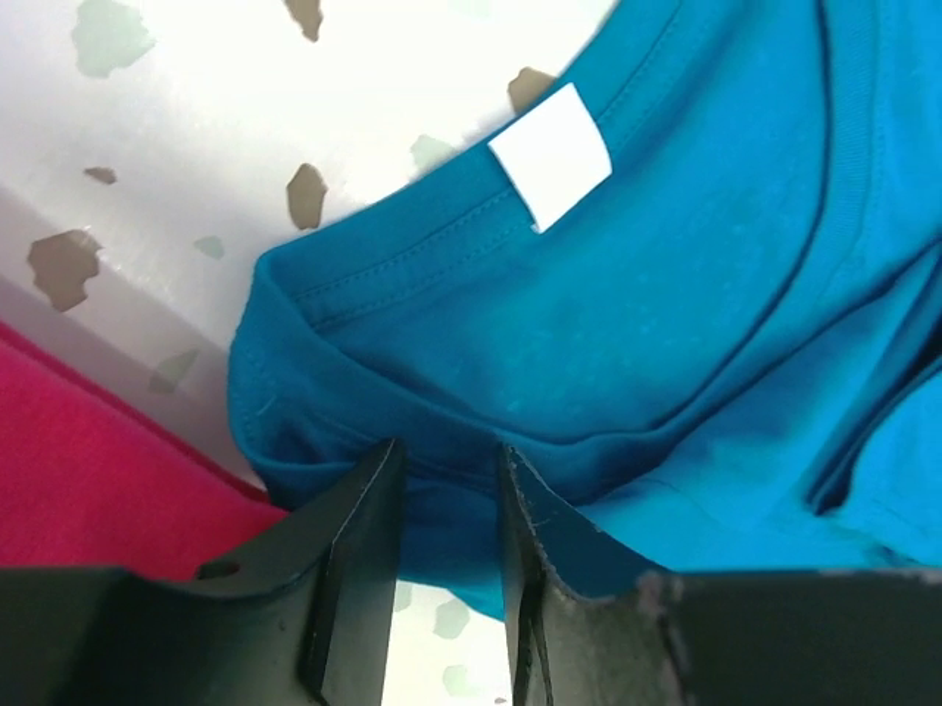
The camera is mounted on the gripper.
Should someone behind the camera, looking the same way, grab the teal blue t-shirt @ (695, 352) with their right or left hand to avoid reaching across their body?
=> Right
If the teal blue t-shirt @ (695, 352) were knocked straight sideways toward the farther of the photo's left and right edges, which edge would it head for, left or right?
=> Left
